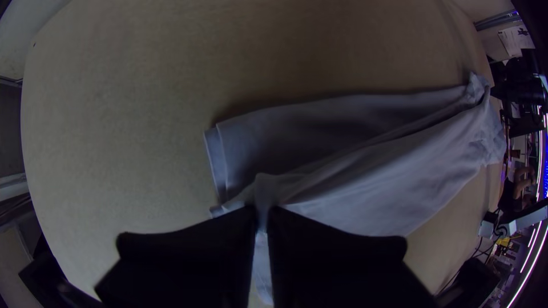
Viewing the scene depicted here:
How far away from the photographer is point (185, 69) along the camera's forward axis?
0.14m

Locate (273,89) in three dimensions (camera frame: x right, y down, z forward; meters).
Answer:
(0.009, -0.055, 0.155)

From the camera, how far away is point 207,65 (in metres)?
0.14

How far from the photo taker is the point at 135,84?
0.14 metres

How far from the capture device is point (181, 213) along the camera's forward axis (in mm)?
151

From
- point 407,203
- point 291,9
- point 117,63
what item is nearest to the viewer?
point 117,63

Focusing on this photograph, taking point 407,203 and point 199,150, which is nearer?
point 199,150

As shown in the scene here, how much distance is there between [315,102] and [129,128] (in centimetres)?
16.0

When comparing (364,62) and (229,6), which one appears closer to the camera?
(229,6)

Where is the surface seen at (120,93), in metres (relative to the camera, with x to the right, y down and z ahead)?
(-0.124, -0.055, 0.135)

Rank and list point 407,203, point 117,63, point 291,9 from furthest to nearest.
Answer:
point 407,203 > point 291,9 > point 117,63

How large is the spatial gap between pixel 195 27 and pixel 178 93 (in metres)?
0.06

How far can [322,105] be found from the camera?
159mm

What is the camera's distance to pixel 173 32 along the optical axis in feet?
0.45

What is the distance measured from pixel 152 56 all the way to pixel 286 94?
124 millimetres

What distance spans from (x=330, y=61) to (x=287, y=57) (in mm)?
43

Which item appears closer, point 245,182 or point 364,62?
point 245,182

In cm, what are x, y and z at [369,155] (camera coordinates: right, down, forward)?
(9.6, -0.1, 15.9)

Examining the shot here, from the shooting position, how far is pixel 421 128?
0.565 ft

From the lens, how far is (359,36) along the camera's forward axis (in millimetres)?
170

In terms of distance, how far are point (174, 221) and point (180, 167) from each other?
48 mm

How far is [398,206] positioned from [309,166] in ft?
0.44

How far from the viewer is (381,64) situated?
0.18 metres
